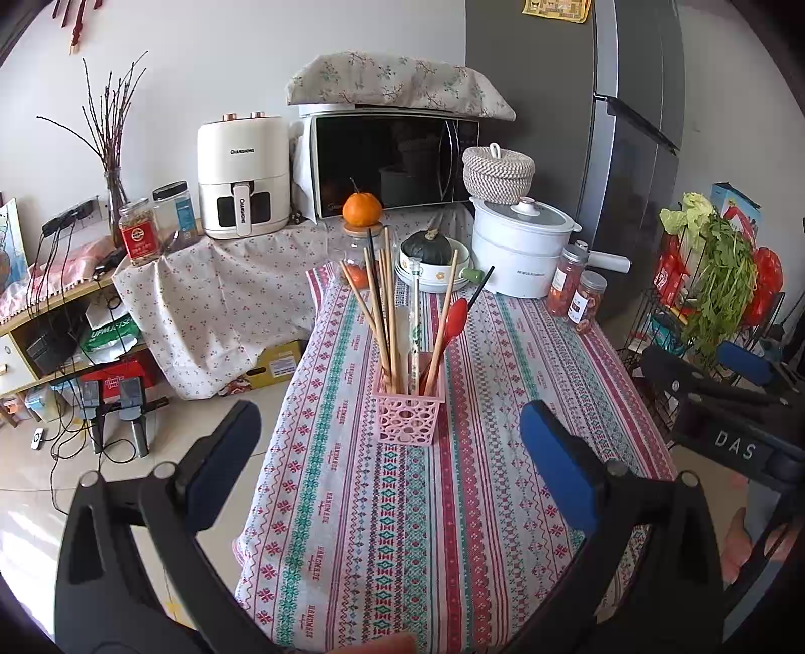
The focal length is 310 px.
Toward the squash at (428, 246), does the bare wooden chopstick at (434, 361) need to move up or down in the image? up
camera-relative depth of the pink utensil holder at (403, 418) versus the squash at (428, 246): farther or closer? closer
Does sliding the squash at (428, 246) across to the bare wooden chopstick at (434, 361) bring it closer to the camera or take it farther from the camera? closer
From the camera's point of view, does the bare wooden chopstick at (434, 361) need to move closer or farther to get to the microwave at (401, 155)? farther
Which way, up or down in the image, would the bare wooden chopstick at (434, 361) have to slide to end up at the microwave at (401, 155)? up
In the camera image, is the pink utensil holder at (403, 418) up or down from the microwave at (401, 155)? down
